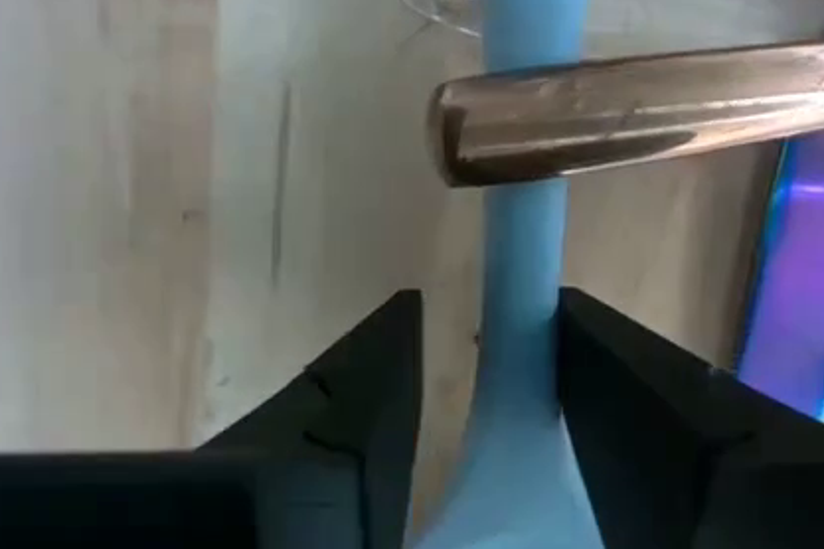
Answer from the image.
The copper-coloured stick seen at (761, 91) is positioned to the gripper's right.
